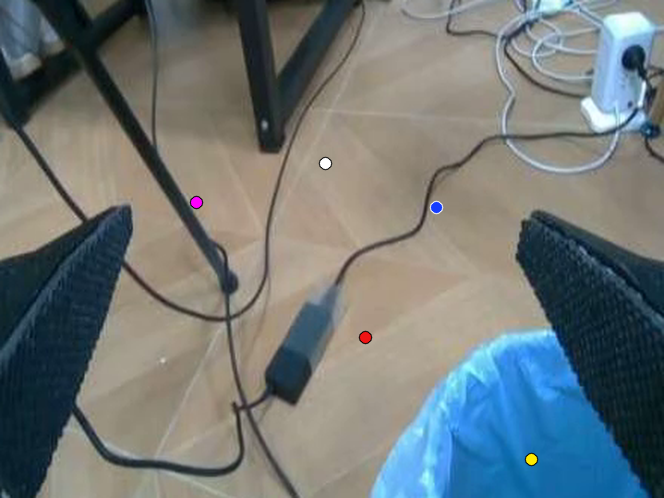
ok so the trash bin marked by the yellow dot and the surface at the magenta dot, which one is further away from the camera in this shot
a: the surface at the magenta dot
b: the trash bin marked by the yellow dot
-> a: the surface at the magenta dot
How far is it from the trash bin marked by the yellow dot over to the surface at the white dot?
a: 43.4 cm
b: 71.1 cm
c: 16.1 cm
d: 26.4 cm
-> b: 71.1 cm
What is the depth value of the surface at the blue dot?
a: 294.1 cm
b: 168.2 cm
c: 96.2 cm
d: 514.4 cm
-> c: 96.2 cm
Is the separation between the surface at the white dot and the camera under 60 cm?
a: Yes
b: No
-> b: No
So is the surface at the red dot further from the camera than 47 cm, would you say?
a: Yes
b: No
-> a: Yes
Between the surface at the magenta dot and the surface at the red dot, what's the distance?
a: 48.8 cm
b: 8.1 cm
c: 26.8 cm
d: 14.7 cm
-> a: 48.8 cm
